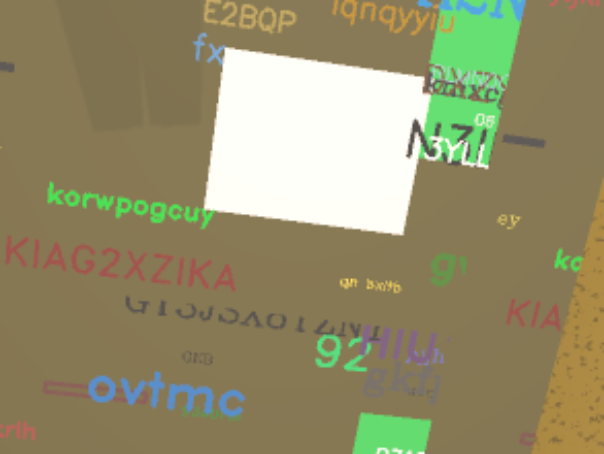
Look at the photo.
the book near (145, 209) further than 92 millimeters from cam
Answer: yes
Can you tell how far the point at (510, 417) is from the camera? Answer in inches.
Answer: Close to 5.4 inches.
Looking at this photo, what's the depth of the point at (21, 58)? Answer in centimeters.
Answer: About 11.6 centimeters.
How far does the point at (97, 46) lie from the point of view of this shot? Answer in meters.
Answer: Maybe 0.117 meters.
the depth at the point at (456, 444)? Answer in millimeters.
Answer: 138 millimeters.
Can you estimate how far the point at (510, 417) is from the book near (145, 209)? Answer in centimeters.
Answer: Somewhere around 6.6 centimeters.
